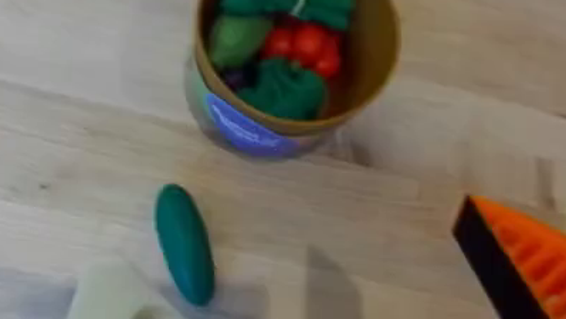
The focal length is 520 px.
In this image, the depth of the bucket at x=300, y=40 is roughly 14.9 in.
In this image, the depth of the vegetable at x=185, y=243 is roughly 13.7 in.
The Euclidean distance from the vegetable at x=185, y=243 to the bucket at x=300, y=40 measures 6.5 in.
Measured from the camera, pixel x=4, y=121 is 14.6 in away.
